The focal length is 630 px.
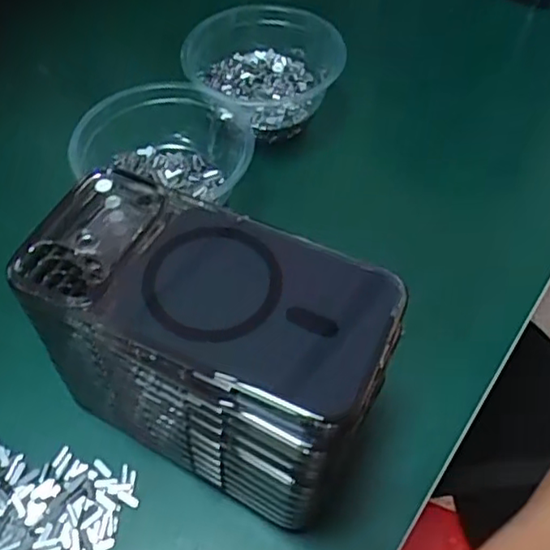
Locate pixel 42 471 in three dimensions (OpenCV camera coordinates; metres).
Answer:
(-0.120, 0.101, 0.317)

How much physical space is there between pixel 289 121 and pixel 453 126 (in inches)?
16.35

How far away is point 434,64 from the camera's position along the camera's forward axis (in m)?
0.635

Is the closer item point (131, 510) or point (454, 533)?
point (131, 510)

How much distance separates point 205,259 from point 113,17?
0.669 metres

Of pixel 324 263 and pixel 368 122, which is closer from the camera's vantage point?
pixel 324 263

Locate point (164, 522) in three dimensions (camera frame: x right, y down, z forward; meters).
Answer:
(-0.055, 0.122, 0.306)

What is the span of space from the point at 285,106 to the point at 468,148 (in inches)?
18.81

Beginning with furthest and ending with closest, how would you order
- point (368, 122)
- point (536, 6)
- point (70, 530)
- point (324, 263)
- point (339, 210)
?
point (339, 210) → point (368, 122) → point (536, 6) → point (70, 530) → point (324, 263)

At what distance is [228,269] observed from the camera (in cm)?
24.8

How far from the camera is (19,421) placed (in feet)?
1.079

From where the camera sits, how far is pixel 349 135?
0.771 m

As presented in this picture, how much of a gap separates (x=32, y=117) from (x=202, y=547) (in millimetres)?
332

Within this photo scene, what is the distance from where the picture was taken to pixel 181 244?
0.258 m

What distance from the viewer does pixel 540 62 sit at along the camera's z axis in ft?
2.256

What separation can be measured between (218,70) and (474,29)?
0.255m

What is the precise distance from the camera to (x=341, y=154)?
32.33 inches

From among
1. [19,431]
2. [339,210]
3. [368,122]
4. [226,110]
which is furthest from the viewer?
[339,210]

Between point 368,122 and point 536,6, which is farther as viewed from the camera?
point 368,122

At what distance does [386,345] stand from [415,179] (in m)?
0.714

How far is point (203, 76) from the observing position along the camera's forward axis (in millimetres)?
458

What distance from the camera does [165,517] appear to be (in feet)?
1.007

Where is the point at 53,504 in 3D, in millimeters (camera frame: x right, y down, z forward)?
(-110, 114, 303)
